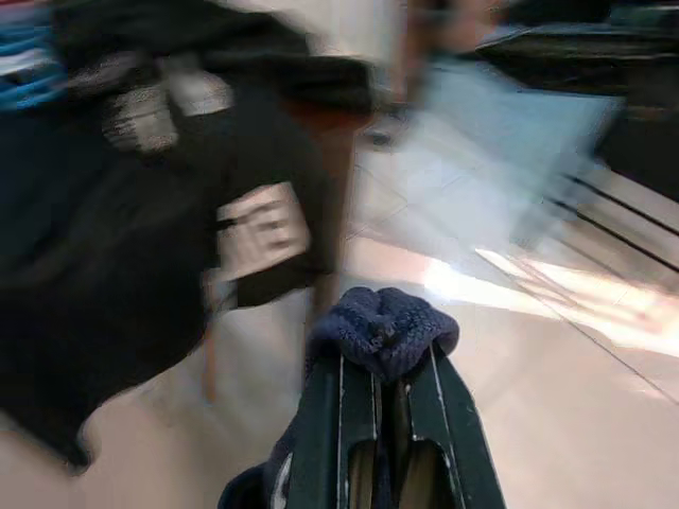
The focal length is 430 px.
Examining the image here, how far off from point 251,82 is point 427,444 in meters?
0.392

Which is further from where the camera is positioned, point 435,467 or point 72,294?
point 72,294

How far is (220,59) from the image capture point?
399 mm

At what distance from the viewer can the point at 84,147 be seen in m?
0.360

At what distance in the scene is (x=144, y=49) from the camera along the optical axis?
1.237 ft

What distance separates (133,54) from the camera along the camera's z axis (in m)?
0.378

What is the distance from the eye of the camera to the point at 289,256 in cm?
39.1

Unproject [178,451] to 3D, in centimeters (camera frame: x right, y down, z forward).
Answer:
(-32.8, 40.0, 87.1)

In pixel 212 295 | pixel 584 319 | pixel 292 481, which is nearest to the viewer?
pixel 292 481

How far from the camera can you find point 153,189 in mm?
344

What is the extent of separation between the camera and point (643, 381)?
104.6 cm

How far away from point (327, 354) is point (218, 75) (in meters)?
0.376

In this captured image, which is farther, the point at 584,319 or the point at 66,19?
the point at 584,319

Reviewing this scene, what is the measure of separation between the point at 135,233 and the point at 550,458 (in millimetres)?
937

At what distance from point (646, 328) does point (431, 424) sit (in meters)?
1.369

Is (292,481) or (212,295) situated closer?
(292,481)

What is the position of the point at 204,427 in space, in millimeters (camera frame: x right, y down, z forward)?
(-287, 366, 903)

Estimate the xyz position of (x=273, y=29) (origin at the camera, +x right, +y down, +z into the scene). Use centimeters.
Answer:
(-7.3, -24.2, 46.3)

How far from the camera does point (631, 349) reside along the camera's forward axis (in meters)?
1.108

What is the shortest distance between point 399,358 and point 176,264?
0.324 metres

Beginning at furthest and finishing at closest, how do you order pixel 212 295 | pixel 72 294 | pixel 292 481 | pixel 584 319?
pixel 584 319, pixel 212 295, pixel 72 294, pixel 292 481

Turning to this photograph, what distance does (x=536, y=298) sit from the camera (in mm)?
1204

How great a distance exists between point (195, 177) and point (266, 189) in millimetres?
58
